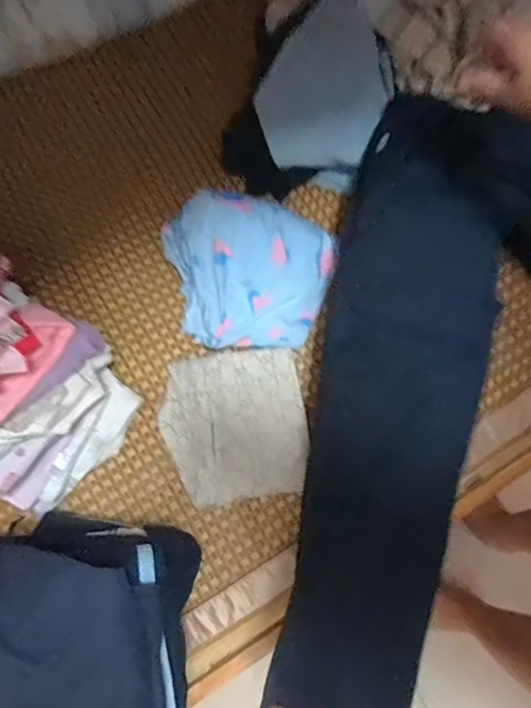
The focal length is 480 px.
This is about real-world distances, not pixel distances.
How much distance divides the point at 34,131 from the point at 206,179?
28.3 centimetres

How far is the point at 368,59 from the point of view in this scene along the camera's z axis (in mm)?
707

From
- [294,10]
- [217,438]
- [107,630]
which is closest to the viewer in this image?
[107,630]

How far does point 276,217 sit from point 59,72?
1.467 feet

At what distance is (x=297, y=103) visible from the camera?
693mm

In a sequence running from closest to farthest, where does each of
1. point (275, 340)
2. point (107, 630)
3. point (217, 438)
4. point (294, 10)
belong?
point (107, 630)
point (217, 438)
point (275, 340)
point (294, 10)

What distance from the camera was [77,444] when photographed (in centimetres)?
60.4

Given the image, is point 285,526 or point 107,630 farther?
point 285,526

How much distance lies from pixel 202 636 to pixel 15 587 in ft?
0.98

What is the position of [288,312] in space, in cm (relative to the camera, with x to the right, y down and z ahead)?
(3.1, -5.8, 66.8)

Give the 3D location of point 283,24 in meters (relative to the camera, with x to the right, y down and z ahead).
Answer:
(0.029, -0.524, 0.766)

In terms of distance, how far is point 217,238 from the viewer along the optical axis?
2.139ft

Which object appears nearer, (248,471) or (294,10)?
(248,471)

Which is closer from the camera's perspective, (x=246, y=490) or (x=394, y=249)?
(x=246, y=490)

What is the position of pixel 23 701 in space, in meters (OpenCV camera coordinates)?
(-0.179, 0.257, 0.356)

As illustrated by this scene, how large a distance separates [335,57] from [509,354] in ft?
1.61

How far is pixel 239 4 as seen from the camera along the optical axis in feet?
2.48

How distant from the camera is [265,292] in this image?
66.4 cm

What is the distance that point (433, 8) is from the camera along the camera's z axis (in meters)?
0.69

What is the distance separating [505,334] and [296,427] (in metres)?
0.32

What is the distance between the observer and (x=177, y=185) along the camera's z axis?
2.444 ft

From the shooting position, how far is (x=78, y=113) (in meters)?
0.76

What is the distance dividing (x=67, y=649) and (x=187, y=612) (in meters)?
0.24
